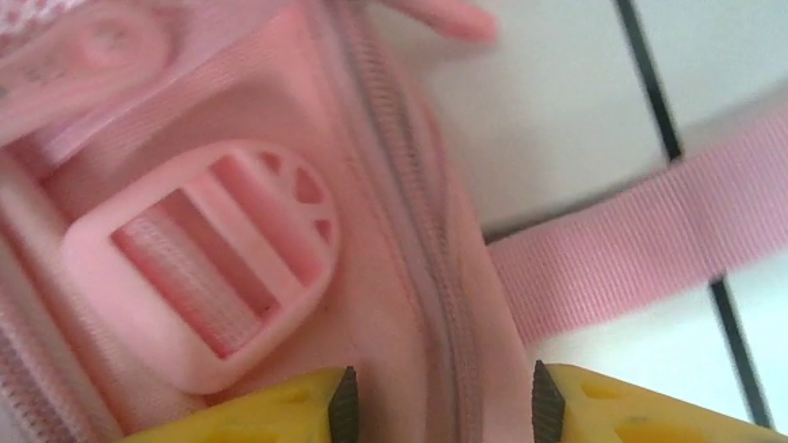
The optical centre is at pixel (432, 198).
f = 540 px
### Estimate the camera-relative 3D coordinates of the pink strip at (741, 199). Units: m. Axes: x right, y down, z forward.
(0.067, 0.000, 0.115)

